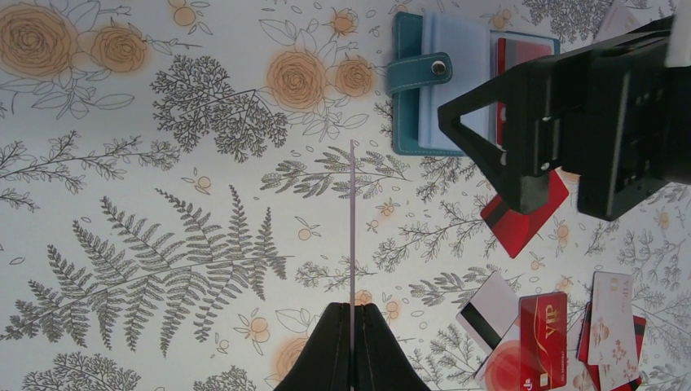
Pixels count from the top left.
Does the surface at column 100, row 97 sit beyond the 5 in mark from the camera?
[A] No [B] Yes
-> B
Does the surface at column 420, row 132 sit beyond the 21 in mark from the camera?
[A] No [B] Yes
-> A
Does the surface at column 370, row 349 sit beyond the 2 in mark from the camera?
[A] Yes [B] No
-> A
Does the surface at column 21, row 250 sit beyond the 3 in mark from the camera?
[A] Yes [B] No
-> A
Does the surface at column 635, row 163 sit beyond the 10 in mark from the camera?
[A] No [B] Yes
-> A
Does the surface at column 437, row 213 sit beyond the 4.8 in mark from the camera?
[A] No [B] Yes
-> B
